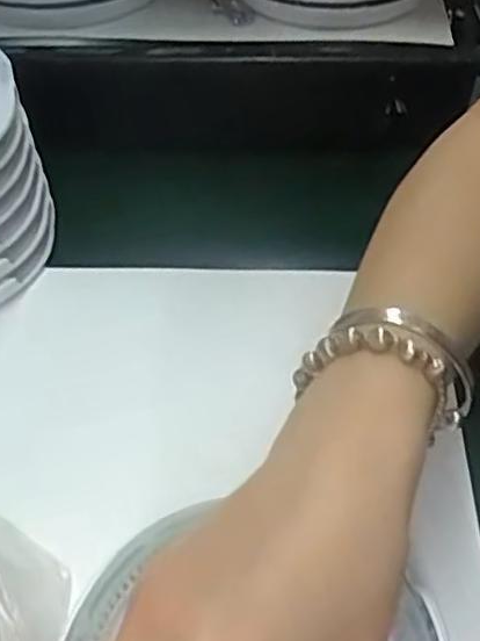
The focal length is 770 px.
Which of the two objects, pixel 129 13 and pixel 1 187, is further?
pixel 129 13

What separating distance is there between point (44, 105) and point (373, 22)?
0.199 m

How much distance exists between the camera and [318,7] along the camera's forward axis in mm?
429

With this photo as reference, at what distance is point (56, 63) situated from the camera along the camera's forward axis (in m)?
0.438

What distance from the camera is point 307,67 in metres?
0.429

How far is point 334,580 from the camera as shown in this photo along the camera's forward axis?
0.210m

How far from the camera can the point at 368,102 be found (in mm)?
443

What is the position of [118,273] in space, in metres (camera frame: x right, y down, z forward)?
(-0.066, -0.026, 0.421)

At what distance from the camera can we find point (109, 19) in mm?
449

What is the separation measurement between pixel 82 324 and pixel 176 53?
0.162 meters

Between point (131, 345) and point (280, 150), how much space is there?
0.486ft

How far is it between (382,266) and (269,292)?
0.142 metres

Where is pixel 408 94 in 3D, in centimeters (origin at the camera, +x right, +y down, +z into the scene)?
(10.0, -13.3, 44.6)

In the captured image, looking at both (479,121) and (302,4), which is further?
(302,4)

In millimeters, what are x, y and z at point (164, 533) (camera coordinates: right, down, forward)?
(-28, 79, 296)

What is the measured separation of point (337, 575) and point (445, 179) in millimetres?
174

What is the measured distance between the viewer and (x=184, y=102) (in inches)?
17.91

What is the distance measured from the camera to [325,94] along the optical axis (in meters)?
0.436

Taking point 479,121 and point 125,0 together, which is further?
point 125,0

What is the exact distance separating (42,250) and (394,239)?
20.7 centimetres

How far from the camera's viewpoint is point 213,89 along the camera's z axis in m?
0.449
